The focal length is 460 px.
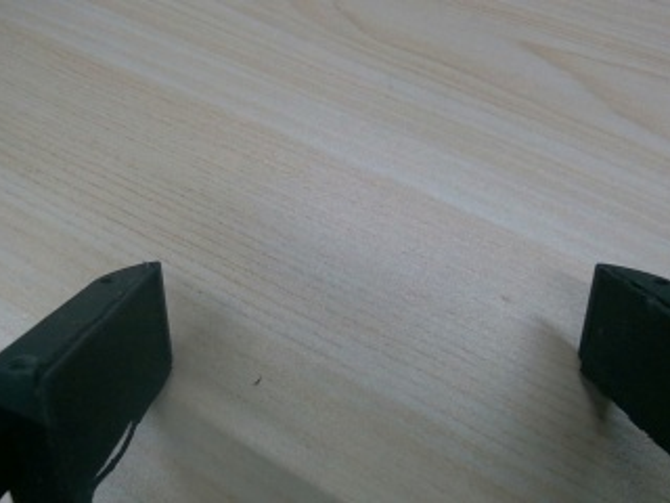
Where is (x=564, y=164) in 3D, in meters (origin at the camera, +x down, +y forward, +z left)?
(-0.024, 0.124, -0.063)

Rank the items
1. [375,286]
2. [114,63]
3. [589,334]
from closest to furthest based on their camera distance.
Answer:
[589,334], [375,286], [114,63]

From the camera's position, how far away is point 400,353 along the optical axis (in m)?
0.10

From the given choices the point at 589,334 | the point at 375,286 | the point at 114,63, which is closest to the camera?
the point at 589,334

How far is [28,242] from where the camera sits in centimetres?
11.3

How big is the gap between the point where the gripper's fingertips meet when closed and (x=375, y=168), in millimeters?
31

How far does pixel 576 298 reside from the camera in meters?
0.11

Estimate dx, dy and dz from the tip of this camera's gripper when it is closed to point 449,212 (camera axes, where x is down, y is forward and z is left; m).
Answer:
(-0.016, 0.005, -0.021)

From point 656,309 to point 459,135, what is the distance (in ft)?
0.24

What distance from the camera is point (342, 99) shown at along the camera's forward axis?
0.14m

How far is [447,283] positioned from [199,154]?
7.5cm

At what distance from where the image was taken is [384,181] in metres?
0.12

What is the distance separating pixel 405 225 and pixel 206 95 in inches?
2.83

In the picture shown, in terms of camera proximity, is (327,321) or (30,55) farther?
(30,55)

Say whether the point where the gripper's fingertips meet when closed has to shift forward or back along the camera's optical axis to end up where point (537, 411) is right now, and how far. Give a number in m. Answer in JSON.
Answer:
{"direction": "back", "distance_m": 0.017}

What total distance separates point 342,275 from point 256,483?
0.05 m

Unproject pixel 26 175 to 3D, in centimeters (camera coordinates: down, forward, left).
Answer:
(-2.1, 12.2, 8.4)

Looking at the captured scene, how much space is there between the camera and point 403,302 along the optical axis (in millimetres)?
106

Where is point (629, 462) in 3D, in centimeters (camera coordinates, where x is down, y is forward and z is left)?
(4.2, 9.1, -5.9)

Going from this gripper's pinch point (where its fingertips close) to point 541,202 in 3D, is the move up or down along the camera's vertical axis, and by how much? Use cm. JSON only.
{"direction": "up", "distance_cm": 1.9}

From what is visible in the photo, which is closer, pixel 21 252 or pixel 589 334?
pixel 589 334

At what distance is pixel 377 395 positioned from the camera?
0.10m

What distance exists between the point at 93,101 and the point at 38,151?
0.02 meters

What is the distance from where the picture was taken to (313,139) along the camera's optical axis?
128 mm

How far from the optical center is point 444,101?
0.14m

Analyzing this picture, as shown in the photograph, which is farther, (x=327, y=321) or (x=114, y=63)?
(x=114, y=63)

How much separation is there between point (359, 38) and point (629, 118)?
8.5 cm
